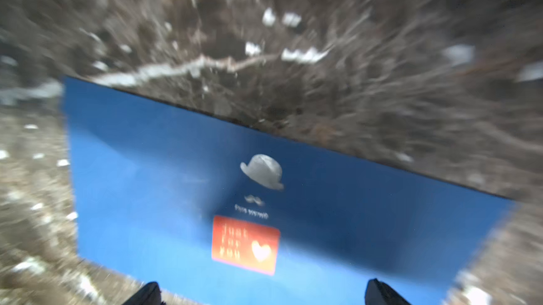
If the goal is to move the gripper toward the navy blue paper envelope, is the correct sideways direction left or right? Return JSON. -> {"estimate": "left"}
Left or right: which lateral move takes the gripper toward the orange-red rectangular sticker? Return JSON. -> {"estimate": "left"}
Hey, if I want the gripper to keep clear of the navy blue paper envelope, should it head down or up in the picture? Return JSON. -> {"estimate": "down"}
